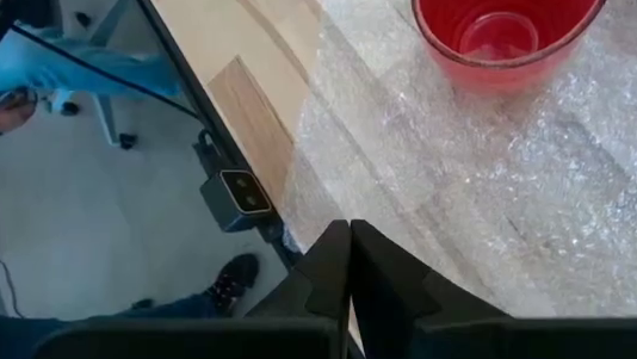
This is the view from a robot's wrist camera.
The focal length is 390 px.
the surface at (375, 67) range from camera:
31.4 centimetres
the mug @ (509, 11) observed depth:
27.2 centimetres
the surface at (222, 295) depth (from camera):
117.9 centimetres
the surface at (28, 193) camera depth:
166.9 centimetres
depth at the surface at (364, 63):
31.7 centimetres
